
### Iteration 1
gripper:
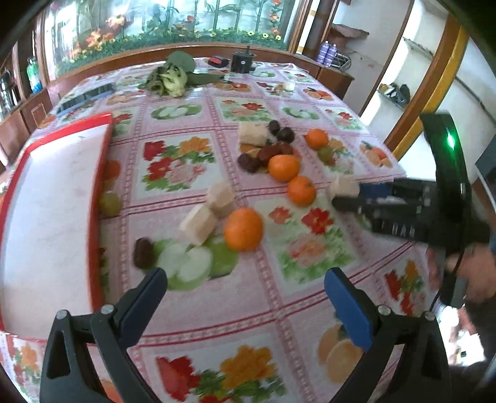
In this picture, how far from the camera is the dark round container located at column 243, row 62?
Looks like 40.6 cm.
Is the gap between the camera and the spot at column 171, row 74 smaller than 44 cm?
yes
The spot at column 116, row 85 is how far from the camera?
Depth: 32.1 cm.

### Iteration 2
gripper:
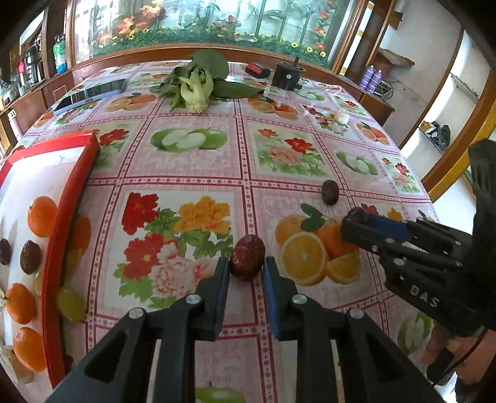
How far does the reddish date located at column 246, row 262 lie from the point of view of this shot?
Roughly 11.2 cm.
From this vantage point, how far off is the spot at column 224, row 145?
I'd say 19.8 cm.
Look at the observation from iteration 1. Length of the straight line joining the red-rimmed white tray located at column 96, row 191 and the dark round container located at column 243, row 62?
I get 49.7 cm.
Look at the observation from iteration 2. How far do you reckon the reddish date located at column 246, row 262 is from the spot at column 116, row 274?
About 9.3 cm, straight-line.
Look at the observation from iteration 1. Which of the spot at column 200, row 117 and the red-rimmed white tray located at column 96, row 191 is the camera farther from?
the spot at column 200, row 117
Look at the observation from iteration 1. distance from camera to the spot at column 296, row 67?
Its depth is about 53.5 cm.
